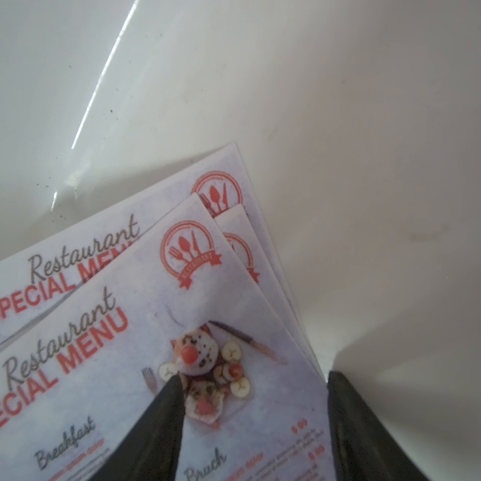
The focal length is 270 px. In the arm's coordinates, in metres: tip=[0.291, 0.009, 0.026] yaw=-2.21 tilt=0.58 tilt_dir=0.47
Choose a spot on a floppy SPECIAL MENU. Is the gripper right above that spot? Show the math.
Floppy SPECIAL MENU: pixel (174, 313)
Where the gripper would land: (260, 390)
Gap right in the image ≈ -0.032 m
Gap up in the image ≈ 0.023 m
Image right, in the arm's axes = (cos(yaw), sin(yaw)) = (cos(-2.21), sin(-2.21)) = (-0.597, -0.803)
Image up, in the arm's axes = (-sin(yaw), cos(yaw)) = (0.803, -0.597)
Move = gap right × image right + gap up × image up = -0.032 × (-0.597, -0.803) + 0.023 × (0.803, -0.597) = (0.038, 0.012) m
Target = tip + move = (0.291, 0.009) + (0.038, 0.012) = (0.329, 0.021) m
Length of the move = √(0.038² + 0.012²) = 0.040 m
Lined up (within 0.02 m)? 0.040 ≥ 0.02, so no
